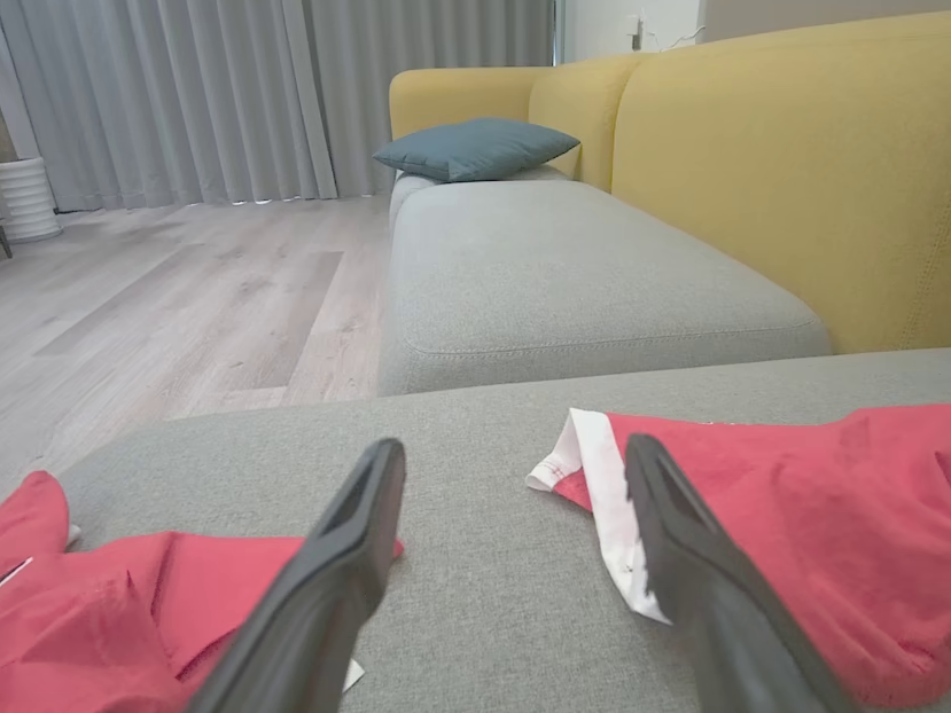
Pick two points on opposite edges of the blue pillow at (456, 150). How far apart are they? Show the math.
Real size ≈ 64.1 cm
Endpoints: (375, 154), (577, 145)
Apparent size = √((577 − 375)² + (154 − 145)²) = 202 px
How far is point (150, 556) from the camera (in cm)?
27.6
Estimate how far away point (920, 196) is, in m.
0.61
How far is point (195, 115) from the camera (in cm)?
316.5
